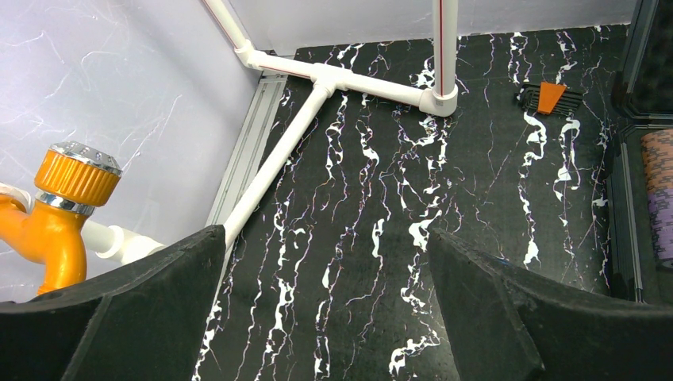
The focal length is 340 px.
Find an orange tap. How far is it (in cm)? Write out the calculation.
Position in the image: (80, 172)
Edge pixels: (34, 262), (75, 142)
Apparent size = sqrt((75 - 34)**2 + (262 - 142)**2) = 127 px
Physical size ~ 6.9 cm
Distance from the camera = focal length * physical size / apparent size = 340 * 6.9 / 127 = 18.5 cm
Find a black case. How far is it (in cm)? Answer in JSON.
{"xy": [641, 282], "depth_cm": 30.4}
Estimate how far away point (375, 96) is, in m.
0.55
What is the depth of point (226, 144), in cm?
61.4
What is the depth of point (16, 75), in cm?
32.1
